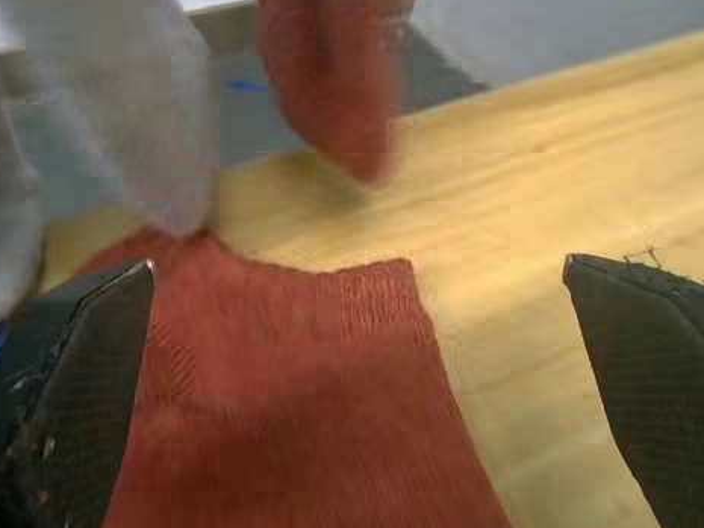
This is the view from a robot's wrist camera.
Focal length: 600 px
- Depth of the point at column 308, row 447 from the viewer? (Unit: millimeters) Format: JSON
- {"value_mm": 135}
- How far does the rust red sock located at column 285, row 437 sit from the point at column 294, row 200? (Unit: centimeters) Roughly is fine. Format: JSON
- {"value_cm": 7}
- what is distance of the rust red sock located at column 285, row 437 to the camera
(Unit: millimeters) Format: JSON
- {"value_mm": 135}
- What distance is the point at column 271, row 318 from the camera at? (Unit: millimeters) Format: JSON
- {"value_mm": 151}
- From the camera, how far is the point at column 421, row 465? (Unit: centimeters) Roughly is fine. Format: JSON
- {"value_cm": 14}
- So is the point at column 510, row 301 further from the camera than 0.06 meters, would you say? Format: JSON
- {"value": true}
